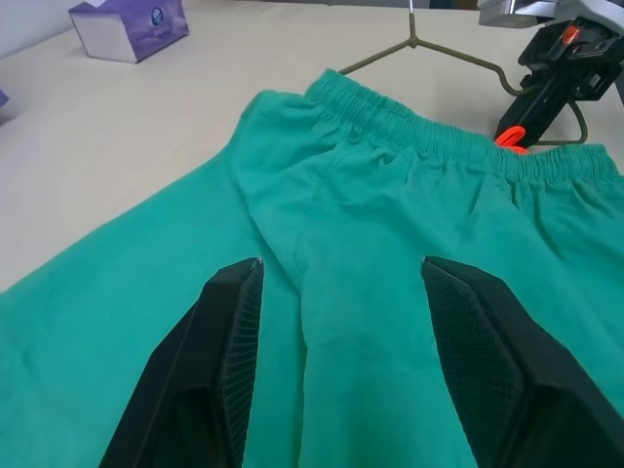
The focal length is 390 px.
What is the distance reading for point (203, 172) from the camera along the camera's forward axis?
0.29 m

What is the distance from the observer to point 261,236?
0.797 ft

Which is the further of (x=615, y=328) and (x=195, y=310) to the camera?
(x=615, y=328)

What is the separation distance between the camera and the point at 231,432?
67 mm

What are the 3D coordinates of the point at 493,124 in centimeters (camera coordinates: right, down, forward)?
(15.8, -9.8, 33.1)

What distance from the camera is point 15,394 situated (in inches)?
7.29

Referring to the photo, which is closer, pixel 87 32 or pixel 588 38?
pixel 588 38

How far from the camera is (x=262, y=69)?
0.47 meters

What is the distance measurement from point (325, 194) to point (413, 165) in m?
0.07

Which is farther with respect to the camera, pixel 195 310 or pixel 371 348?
pixel 371 348

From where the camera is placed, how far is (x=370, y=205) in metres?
0.25

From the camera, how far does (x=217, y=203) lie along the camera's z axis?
0.27m

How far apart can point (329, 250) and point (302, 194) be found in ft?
0.16

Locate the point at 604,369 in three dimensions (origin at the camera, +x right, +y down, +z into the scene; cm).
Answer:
(13.3, 6.0, 17.3)

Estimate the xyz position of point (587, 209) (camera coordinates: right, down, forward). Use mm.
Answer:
(171, -17, 236)

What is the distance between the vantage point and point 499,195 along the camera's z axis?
24.9 centimetres

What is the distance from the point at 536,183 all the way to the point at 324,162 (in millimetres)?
144

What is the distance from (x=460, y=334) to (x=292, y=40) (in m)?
0.54

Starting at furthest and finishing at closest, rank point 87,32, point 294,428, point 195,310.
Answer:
point 87,32 > point 294,428 > point 195,310

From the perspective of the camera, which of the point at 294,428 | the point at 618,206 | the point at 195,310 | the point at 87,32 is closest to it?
the point at 195,310

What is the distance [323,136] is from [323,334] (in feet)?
0.52

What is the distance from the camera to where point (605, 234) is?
8.77 inches
